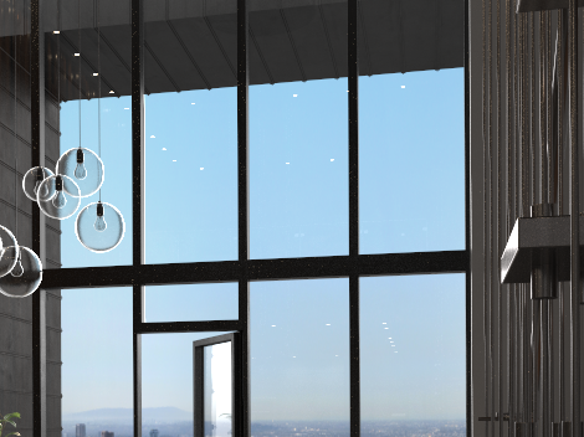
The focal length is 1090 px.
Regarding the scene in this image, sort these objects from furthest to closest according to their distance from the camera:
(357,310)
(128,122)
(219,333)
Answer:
(219,333) → (128,122) → (357,310)

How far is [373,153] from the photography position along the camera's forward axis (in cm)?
875

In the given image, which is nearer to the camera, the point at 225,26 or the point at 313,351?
the point at 313,351

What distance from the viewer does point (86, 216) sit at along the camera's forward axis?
5.12 m

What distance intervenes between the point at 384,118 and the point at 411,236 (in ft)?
3.07

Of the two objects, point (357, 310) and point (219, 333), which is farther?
point (219, 333)

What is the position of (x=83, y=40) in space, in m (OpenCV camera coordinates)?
(-1.72, -1.45, 9.25)

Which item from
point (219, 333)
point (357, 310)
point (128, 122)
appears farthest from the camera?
point (219, 333)

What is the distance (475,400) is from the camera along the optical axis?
8025 millimetres

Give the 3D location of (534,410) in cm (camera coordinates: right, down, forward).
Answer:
(39, 31, 179)

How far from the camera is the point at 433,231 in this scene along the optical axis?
8582 millimetres

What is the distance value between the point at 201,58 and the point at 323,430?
3.12 meters

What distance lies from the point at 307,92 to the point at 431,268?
171cm

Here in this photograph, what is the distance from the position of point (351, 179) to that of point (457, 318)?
1.33 metres

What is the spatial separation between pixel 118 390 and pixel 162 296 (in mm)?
840

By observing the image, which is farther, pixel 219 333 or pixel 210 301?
pixel 219 333

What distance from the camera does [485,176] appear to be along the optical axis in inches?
94.8

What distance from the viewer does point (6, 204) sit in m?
9.07

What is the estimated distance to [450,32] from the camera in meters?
8.86

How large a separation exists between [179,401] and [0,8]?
17862 mm

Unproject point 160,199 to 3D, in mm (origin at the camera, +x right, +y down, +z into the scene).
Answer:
(-1055, -157, 8905)

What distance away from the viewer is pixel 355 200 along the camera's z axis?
8595 millimetres

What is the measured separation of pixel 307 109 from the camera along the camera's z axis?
8.89 m
